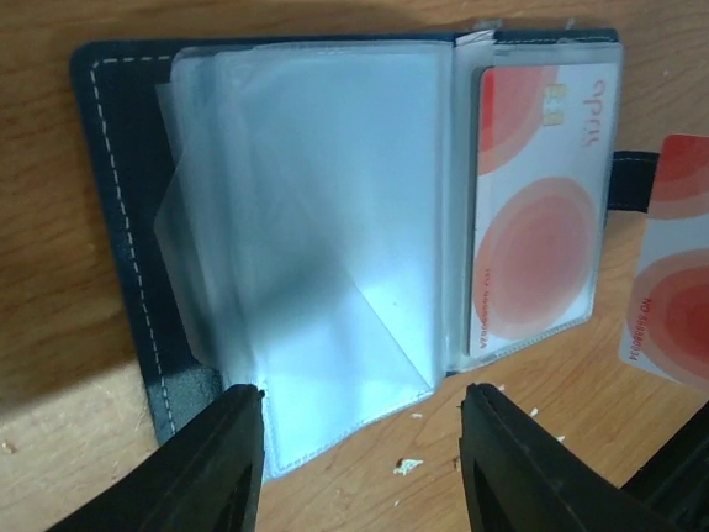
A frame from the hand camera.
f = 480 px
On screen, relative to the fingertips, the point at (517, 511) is lower.
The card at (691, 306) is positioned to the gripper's right.
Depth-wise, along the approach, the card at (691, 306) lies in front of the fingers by 5.6 cm.
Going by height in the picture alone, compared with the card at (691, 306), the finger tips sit lower.
